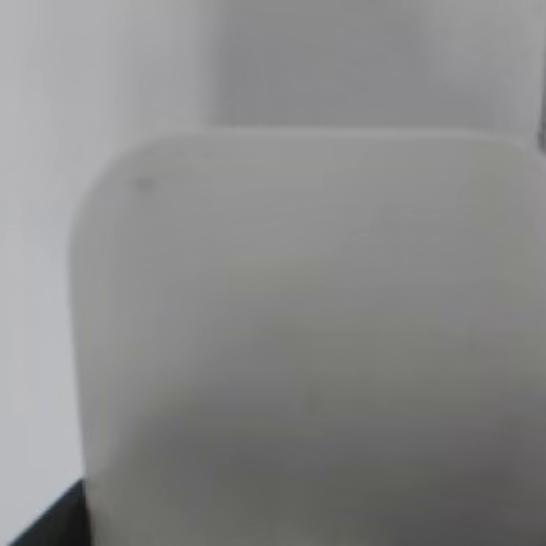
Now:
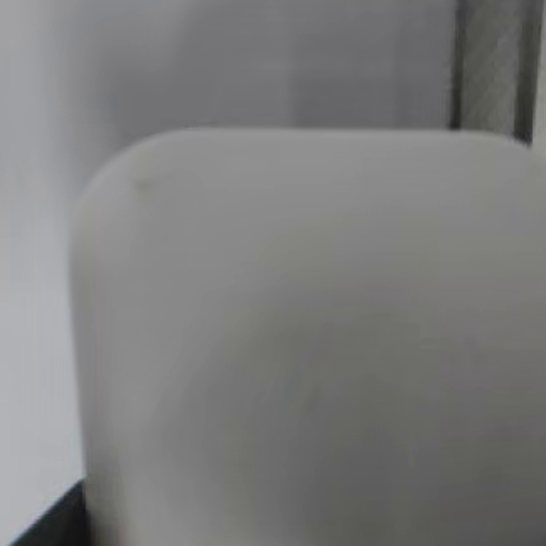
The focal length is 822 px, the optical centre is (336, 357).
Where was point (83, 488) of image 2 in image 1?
on the gripper
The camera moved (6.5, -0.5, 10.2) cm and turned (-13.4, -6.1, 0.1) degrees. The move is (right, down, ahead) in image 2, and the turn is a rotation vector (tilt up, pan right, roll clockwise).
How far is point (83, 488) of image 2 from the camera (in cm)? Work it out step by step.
Match in image 1: it moves with the camera, so can't triangulate
Estimated depth: about 10.8 cm
